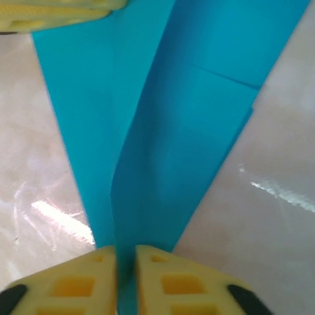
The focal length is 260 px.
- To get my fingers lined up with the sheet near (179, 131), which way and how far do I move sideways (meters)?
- 0.017 m right, roughly.
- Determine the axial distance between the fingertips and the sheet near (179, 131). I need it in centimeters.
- Approx. 1.2 cm.
